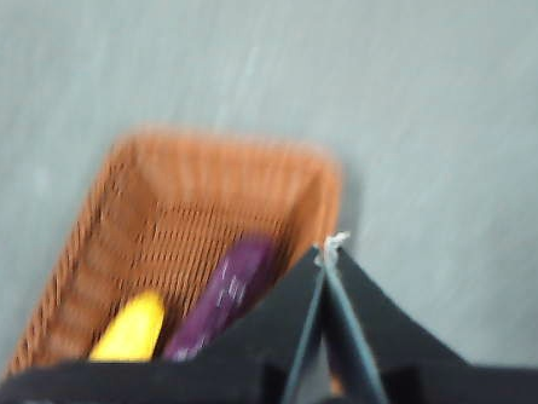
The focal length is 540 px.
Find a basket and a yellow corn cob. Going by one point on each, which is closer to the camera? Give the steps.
Basket: at (173, 198), depth: about 48.9 cm
Yellow corn cob: at (131, 335), depth: about 38.0 cm
Comparison: 38.0 < 48.9
Closer: yellow corn cob
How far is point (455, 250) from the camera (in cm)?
47.9
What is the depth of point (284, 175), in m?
0.469
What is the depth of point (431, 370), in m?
0.057
